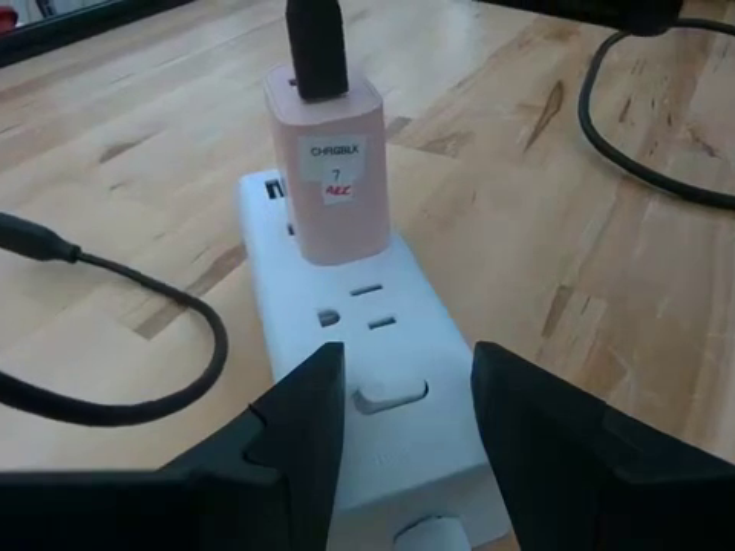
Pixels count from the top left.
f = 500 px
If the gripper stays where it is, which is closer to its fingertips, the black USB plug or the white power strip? The white power strip
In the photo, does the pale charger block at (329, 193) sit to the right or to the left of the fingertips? Left
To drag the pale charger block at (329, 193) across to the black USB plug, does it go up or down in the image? Up
